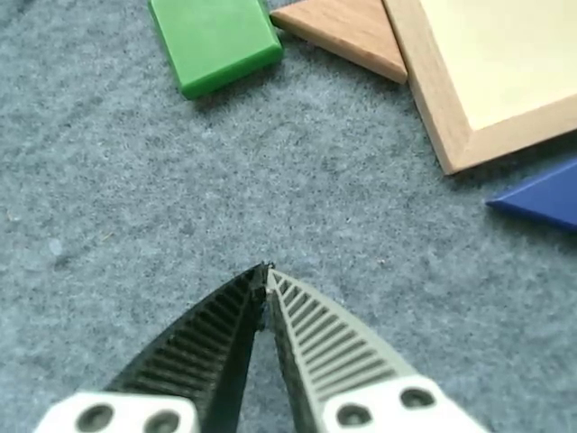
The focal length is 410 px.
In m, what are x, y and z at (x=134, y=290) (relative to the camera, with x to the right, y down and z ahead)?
(-0.052, 0.025, 0.139)

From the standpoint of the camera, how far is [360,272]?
131 mm

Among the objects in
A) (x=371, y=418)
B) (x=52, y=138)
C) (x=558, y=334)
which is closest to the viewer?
(x=371, y=418)

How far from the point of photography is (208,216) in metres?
0.138

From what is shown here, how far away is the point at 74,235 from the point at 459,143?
0.130 metres

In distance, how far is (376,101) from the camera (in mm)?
134

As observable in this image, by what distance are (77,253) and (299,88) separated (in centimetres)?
9.5

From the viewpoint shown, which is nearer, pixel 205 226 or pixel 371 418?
pixel 371 418

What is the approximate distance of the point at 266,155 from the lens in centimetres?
13.7

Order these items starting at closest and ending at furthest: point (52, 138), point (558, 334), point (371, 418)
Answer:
point (371, 418) → point (558, 334) → point (52, 138)

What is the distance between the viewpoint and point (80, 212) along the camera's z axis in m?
0.142

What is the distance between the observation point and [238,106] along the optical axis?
0.455 ft

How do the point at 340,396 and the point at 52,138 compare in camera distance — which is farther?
the point at 52,138

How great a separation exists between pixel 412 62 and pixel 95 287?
0.127 metres

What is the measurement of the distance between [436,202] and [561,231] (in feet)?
0.124

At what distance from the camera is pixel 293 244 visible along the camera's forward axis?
0.134 meters

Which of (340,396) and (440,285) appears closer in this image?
(340,396)

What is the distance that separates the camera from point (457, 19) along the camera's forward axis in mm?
128

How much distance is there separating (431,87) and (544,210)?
4.9 cm

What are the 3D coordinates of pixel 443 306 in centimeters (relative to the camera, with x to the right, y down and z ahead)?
(4.8, 2.8, 12.8)

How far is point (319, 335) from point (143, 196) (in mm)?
81

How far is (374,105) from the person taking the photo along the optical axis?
13.4cm

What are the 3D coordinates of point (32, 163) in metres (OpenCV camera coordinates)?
(-0.091, -0.019, 0.146)
